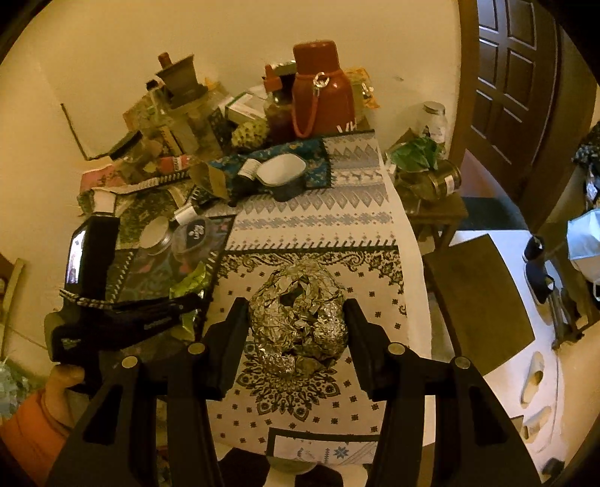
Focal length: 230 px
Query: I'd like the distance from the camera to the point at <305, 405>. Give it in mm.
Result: 173 mm
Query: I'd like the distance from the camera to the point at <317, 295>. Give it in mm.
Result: 109 mm
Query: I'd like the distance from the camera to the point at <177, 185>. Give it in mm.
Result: 421 mm
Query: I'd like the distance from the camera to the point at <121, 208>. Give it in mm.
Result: 427 mm
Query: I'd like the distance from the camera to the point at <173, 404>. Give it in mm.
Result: 49 mm
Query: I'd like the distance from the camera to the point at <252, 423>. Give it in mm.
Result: 172 mm
